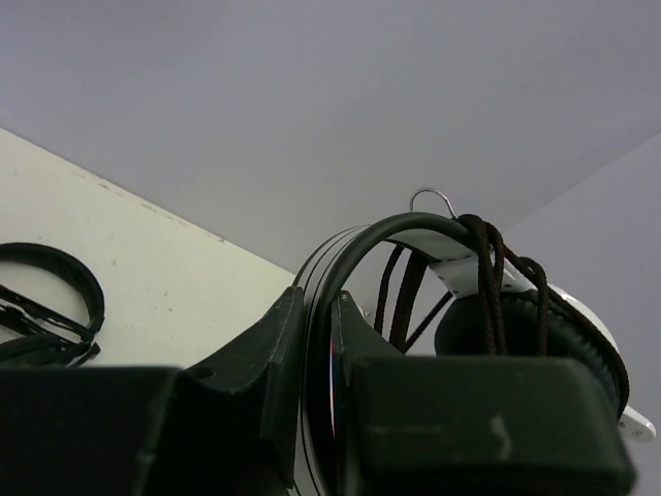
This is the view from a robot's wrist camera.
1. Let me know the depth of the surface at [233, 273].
31.0 inches
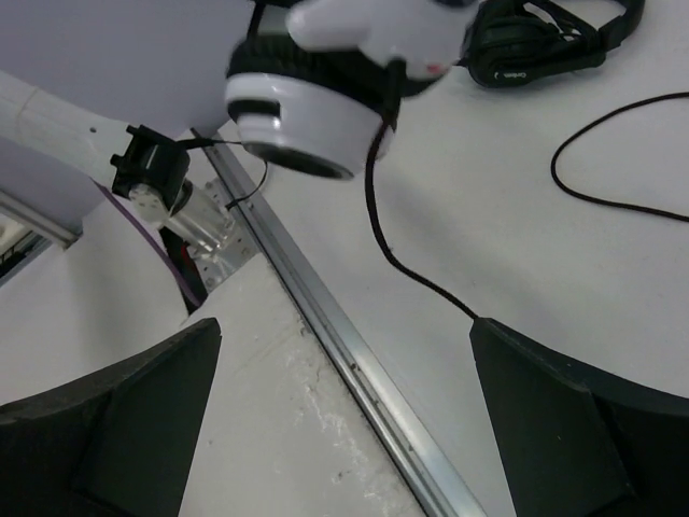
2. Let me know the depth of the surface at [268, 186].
24.1 inches
